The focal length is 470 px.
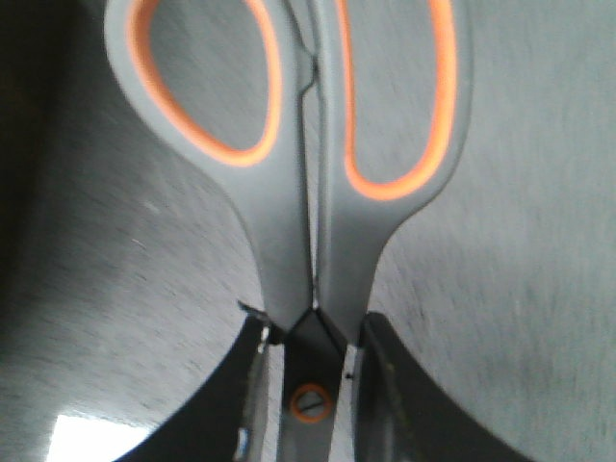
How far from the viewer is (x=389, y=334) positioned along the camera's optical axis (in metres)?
0.102

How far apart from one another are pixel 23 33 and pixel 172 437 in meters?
0.282

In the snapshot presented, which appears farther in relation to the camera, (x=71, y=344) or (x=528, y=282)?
(x=528, y=282)

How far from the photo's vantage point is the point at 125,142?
1.171 feet

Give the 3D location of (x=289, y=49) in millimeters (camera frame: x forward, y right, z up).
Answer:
(100, -5, 36)

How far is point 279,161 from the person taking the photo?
103 millimetres

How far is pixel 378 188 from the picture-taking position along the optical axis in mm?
106

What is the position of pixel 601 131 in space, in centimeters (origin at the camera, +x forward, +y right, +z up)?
(40.6, 24.7, 7.6)

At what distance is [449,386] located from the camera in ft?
1.064

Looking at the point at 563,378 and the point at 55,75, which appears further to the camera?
the point at 563,378

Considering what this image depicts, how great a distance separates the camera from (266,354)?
9.6cm

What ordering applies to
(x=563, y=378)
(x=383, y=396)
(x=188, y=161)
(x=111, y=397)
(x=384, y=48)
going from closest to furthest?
1. (x=383, y=396)
2. (x=188, y=161)
3. (x=111, y=397)
4. (x=563, y=378)
5. (x=384, y=48)

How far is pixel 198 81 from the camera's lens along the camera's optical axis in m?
0.383

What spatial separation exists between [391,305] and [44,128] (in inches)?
10.21

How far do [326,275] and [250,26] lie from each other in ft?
1.149

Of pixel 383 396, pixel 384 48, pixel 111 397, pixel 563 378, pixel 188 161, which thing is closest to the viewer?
pixel 383 396

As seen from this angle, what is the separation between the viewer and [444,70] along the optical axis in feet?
0.349

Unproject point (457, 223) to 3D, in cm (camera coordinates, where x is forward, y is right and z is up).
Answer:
(36.4, 11.3, -0.2)

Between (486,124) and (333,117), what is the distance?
1.086ft

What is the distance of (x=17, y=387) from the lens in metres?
0.298

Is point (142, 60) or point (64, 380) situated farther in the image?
point (64, 380)

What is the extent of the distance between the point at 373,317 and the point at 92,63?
34.7 cm

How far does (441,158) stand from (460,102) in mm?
13
